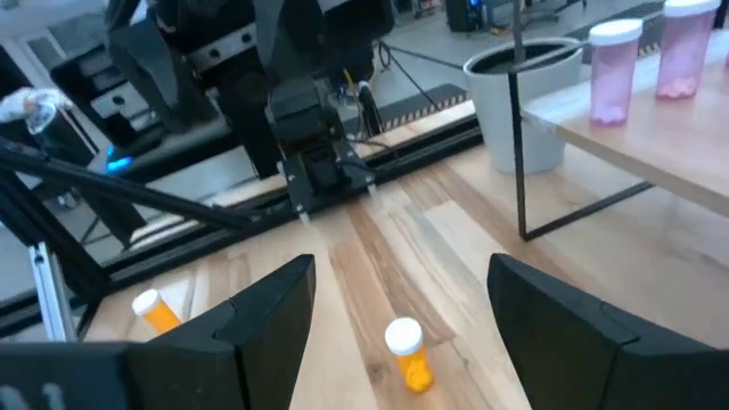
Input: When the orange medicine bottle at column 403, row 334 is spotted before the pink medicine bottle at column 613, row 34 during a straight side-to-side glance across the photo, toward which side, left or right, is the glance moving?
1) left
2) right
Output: 2
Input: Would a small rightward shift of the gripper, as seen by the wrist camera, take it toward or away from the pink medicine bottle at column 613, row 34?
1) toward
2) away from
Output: 1
